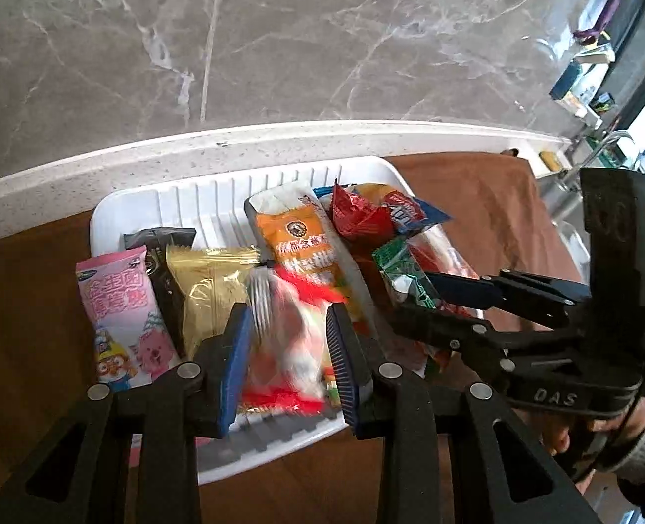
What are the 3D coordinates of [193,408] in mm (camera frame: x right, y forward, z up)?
(-32, 66, -38)

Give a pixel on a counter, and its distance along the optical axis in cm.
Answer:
(50,186), 15.3 cm

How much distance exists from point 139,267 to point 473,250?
14.16 inches

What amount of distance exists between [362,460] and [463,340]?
5.22 inches

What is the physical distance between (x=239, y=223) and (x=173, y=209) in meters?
0.06

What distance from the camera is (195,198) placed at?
231 millimetres

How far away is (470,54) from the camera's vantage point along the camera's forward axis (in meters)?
0.25

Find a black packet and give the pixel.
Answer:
[161, 260]

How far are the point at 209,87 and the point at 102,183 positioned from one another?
110 mm

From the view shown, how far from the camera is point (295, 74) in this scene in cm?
20.1

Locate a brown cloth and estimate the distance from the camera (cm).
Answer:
(485,196), 42.4 cm

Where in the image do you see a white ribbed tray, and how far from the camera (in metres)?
(218, 196), 0.242 metres

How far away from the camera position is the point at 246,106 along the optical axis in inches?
8.18

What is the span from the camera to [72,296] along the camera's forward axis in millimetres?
171

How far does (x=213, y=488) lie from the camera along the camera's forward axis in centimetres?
15.6

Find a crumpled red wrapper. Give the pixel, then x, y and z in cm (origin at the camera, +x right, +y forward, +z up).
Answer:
(354, 215), at (2.4, 22.5, 3.4)

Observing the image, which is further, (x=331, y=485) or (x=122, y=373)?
(x=331, y=485)

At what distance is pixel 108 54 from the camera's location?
0.351 feet

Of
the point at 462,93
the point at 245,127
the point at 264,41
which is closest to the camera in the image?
the point at 264,41

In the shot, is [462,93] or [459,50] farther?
[462,93]

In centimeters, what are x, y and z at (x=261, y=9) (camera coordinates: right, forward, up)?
(-3.3, 13.8, 15.5)

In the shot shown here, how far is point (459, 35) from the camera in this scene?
0.733 feet

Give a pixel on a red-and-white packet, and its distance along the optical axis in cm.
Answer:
[285, 354], 13.0 cm
